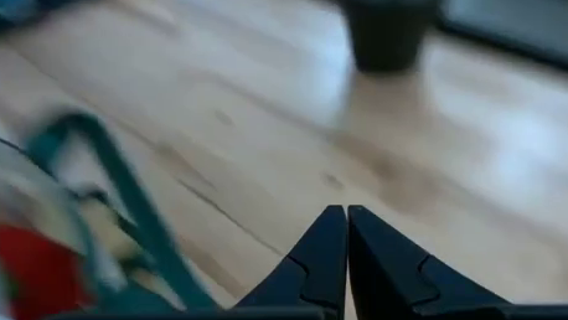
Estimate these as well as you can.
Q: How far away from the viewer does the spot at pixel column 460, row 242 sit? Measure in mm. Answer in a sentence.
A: The estimated depth of the spot at pixel column 460, row 242 from the camera is 296 mm.
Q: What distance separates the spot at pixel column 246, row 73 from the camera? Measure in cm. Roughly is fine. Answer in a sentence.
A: Relative to the camera, the spot at pixel column 246, row 73 sits at a depth of 47 cm.
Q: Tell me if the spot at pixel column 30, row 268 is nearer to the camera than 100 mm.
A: No
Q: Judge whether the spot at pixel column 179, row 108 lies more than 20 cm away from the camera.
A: Yes
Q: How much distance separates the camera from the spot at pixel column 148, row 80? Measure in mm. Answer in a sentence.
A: In this image, the depth of the spot at pixel column 148, row 80 is roughly 478 mm.
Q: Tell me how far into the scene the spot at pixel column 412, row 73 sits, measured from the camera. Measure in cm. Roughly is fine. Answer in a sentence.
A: The spot at pixel column 412, row 73 sits 45 cm from the camera.
